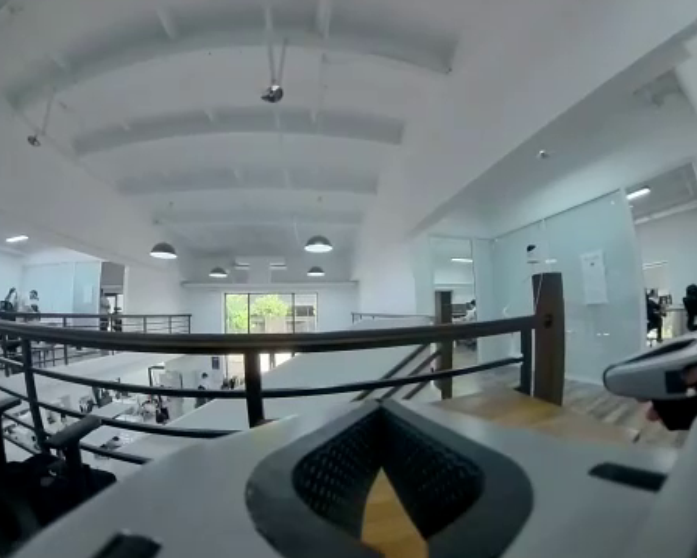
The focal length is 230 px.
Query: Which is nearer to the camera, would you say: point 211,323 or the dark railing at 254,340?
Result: the dark railing at 254,340
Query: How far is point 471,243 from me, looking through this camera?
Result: 4.1 m
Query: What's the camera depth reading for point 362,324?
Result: 2.6 m
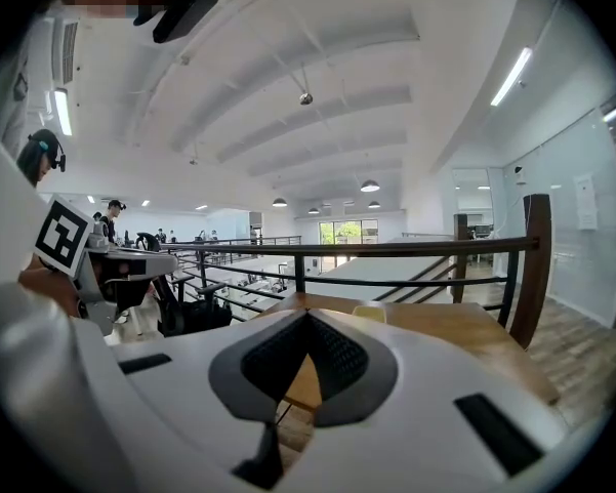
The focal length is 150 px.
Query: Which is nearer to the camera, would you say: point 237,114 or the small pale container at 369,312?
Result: the small pale container at 369,312
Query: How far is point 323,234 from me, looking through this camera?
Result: 7.0 m
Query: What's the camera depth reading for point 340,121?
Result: 3.1 m
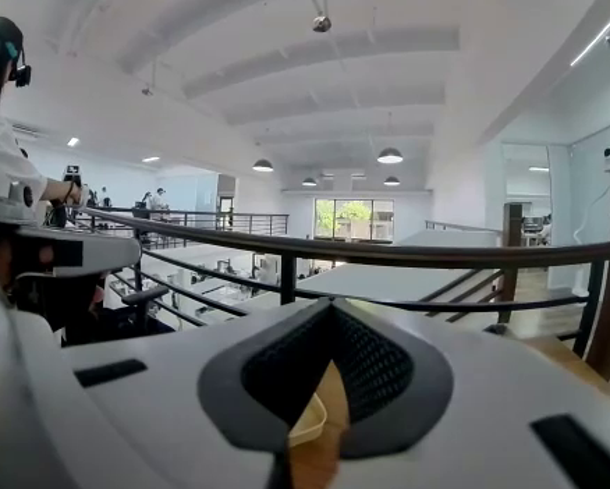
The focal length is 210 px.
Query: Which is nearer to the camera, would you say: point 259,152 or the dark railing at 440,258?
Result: the dark railing at 440,258
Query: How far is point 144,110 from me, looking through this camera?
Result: 3.8 m
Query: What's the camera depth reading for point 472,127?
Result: 2.1 m
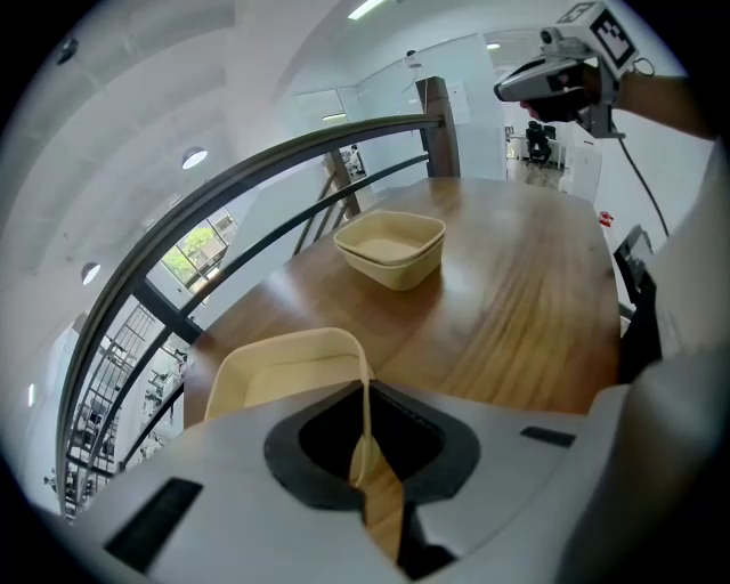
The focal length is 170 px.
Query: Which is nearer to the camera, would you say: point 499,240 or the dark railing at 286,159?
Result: point 499,240
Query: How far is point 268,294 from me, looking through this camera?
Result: 0.4 m
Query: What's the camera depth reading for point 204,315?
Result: 1.6 m
